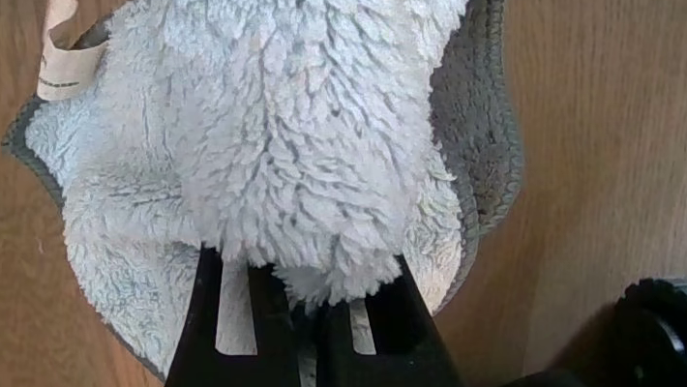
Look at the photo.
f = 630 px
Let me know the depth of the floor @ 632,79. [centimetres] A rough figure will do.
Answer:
About 47 centimetres.
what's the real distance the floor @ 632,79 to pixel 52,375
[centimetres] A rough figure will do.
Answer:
About 50 centimetres.
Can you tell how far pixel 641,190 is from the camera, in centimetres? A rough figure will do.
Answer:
About 50 centimetres.
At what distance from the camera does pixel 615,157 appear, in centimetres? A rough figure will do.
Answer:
About 49 centimetres.
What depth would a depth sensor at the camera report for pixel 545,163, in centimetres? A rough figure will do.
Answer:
About 49 centimetres.
